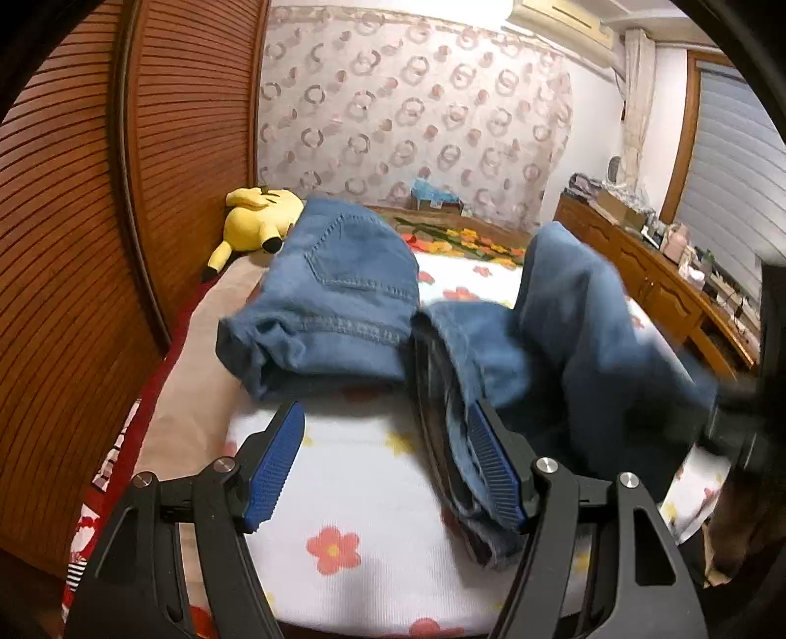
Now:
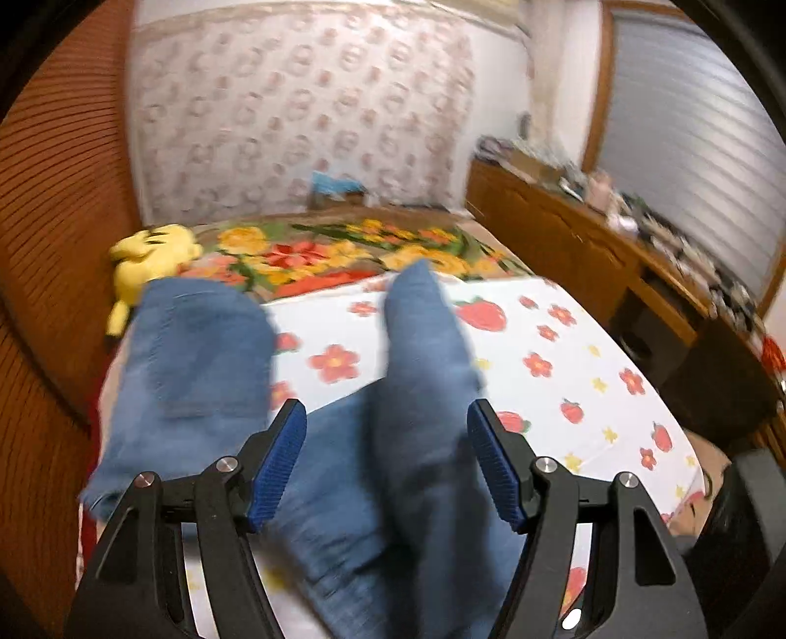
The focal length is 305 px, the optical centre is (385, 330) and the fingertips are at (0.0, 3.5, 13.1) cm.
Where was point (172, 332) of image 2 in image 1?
[334, 236]
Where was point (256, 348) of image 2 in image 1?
[411, 263]
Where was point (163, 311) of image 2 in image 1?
[329, 220]
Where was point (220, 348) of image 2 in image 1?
[381, 255]
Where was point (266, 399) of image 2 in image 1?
[418, 297]
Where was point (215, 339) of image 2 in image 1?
[376, 249]
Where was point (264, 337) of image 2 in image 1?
[413, 260]
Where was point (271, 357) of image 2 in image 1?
[416, 278]
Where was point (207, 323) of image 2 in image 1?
[366, 237]
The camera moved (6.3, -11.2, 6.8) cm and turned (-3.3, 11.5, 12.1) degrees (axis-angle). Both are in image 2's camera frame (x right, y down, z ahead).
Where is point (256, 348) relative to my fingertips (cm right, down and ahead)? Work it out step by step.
In image 1: (411, 263)
Lens distortion: small
With the camera's turn undone = (411, 263) rotated by (3.3, -11.5, -12.1) degrees = (333, 246)
Shift in y = 246 - 348 = -102 px
Pixels from centre = 246 - 330 = -84 px
Depth = (focal length * move down - pixels from centre * move ahead) / shift = (305 * (-11.2) - (-84) * 6.8) / (-102) = (-3416 - (-571.2)) / (-102) = -2844.8 / (-102) = 27.9 cm
Right of the camera ≈ -12.5 cm
Down from the camera ≈ 1.8 cm
Offset = (right, down, depth) - fingertips = (-12.5, 1.8, 27.9) - (0.0, 3.5, 13.1) = (-12.5, -1.7, 14.8) cm
Is that point where the fingertips would close? no
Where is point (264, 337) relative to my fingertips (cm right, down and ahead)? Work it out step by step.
In image 1: (413, 260)
Lens distortion: small
With the camera's turn undone = (413, 260) rotated by (3.3, -11.5, -12.1) degrees = (334, 243)
Shift in y = 243 - 337 = -94 px
Pixels from centre = 243 - 330 = -87 px
Depth = (focal length * move down - pixels from centre * move ahead) / shift = (305 * (-11.2) - (-87) * 6.8) / (-94) = (-3416 - (-591.6)) / (-94) = -2824.4 / (-94) = 30.0 cm
Right of the camera ≈ -12.7 cm
Down from the camera ≈ 0.7 cm
Offset = (right, down, depth) - fingertips = (-12.7, 0.7, 30.0) - (0.0, 3.5, 13.1) = (-12.7, -2.8, 16.9) cm
Is that point where the fingertips would close? no
